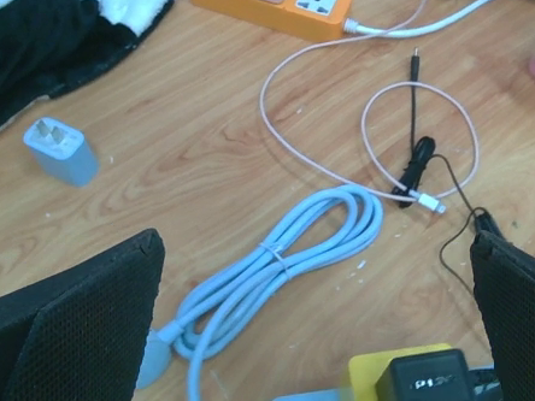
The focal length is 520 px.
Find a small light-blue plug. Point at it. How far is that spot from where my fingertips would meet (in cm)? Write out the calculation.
Where the fingertips would meet: at (312, 237), depth ~ 14.9 cm
Small light-blue plug: at (63, 153), depth ~ 37.7 cm
Ahead = object depth - fingertip depth = 37.7 - 14.9 = 22.8 cm
Right of the fingertips ~ -18.3 cm
Down from the fingertips ~ -3.3 cm
Straight-line distance = sqrt(ahead**2 + right**2 + down**2) = sqrt(22.8**2 + (-18.3)**2 + (-3.3)**2) = 29.4 cm
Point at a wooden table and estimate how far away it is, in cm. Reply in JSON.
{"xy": [192, 107], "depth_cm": 45.7}
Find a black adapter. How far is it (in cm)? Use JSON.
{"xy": [422, 389], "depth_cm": 22.3}
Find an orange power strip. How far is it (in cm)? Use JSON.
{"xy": [325, 1], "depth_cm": 49.4}
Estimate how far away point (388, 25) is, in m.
0.527
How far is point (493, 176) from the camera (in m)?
0.444
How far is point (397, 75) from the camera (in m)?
0.493
